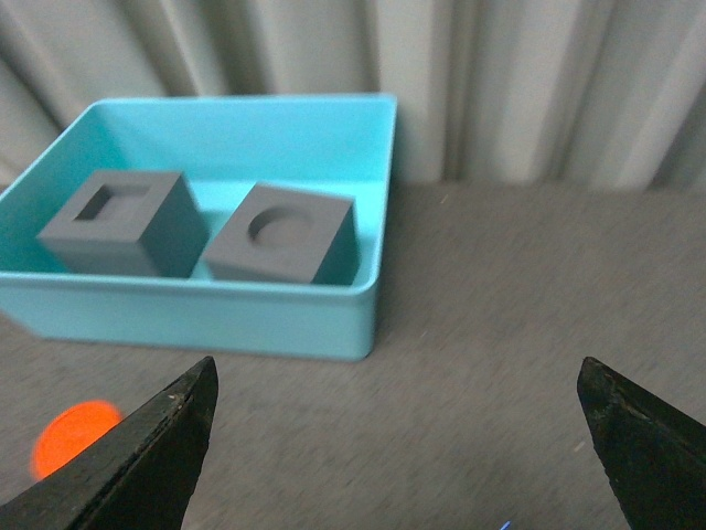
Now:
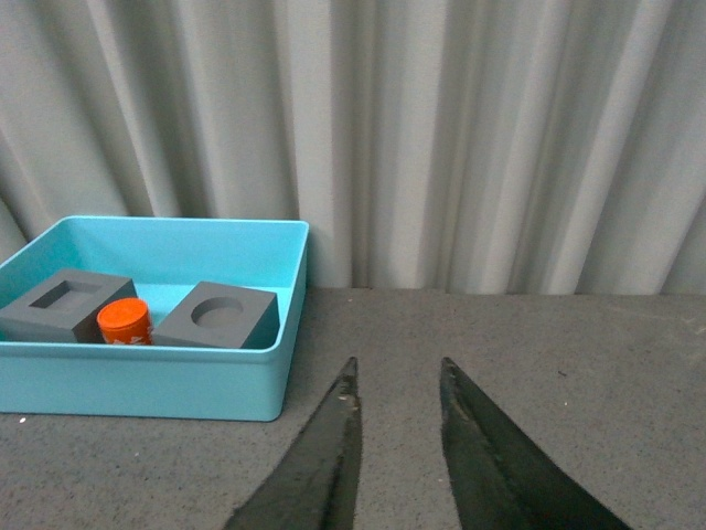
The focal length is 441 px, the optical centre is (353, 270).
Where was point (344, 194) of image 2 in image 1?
[445, 54]
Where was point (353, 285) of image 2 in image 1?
[445, 176]
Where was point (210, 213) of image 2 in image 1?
[265, 83]
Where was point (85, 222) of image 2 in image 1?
[118, 108]
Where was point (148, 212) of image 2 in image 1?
[189, 86]
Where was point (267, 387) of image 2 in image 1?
[358, 327]
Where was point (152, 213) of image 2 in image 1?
[195, 87]
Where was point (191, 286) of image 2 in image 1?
[249, 186]
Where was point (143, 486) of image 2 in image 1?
[220, 435]
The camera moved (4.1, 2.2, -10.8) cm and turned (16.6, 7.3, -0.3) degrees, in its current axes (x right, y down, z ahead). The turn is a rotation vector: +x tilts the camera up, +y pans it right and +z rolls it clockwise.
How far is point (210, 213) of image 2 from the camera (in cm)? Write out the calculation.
In image 1: (265, 83)
Lens distortion: small
Without the rotation = (265, 83) rotated by (-16.6, -7.3, 0.3) degrees = (214, 217)
Shift in x = 214 - 210 = 4 px, too small to triangulate
Estimated depth ≈ 59.1 cm
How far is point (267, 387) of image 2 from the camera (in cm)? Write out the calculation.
In image 1: (358, 327)
Lens distortion: small
Without the rotation = (358, 327) rotated by (-16.6, -7.3, 0.3) degrees = (298, 467)
Shift in y = 467 - 387 = 80 px
Pixels from centre = 467 - 270 = 197 px
Depth = (focal length × move down - pixels from centre × move ahead) / shift = (441 × 2.2 - 197 × (-10.8)) / 80 = (970.2 - (-2127.6)) / 80 = 3097.8 / 80 = 38.7 cm
